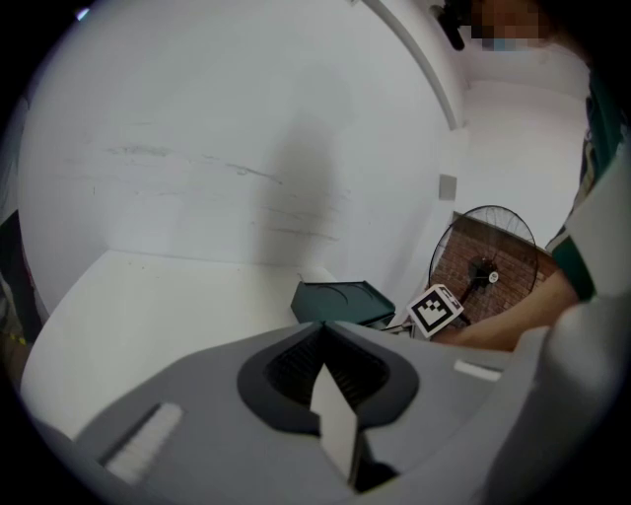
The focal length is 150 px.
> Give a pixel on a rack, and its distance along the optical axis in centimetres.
The camera can't see the rack from here.
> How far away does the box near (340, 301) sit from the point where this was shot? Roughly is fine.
approx. 34 centimetres
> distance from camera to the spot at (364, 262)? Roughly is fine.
approx. 81 centimetres
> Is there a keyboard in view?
no
